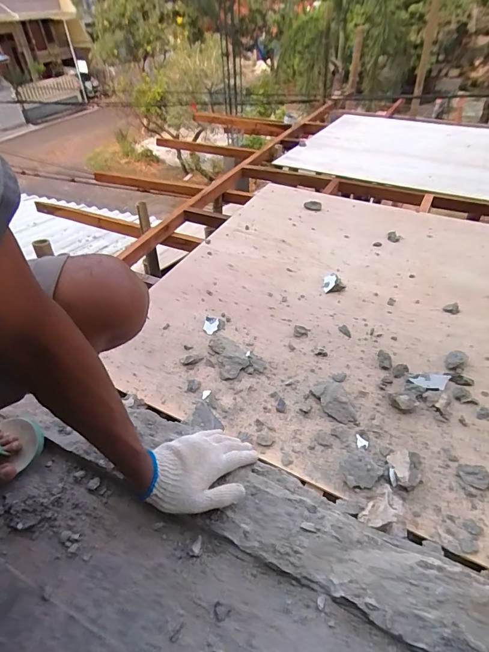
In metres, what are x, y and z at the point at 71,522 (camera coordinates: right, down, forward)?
(-0.256, 0.291, 0.554)

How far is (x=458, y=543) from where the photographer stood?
0.61 m

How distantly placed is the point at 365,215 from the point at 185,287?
0.72 metres

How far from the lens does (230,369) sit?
2.961 feet

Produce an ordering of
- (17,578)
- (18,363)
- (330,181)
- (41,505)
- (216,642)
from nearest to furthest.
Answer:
(18,363), (216,642), (17,578), (41,505), (330,181)

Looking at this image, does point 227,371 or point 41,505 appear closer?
point 41,505

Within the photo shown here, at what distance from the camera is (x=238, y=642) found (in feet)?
1.46

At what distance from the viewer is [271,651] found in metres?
0.44

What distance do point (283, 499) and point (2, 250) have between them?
0.47 metres

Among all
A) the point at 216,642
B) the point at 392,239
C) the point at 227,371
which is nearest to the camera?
the point at 216,642

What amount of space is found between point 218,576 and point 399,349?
2.169ft

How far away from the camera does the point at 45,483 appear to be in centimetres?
59.9

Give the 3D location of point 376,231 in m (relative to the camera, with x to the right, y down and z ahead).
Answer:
(0.460, -0.328, 1.301)

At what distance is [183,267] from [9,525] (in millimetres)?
835

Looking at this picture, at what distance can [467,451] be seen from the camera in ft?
2.38

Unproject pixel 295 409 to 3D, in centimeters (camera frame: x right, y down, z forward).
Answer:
(11.3, 18.3, 82.6)

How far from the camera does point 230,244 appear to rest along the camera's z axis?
130.5 centimetres

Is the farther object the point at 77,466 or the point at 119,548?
the point at 77,466

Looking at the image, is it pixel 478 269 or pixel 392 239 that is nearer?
pixel 478 269

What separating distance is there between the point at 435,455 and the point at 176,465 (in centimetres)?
50.8

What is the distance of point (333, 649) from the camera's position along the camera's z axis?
43.5 cm

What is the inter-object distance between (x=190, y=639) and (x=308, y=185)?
1721 millimetres

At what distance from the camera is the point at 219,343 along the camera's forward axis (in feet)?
3.14
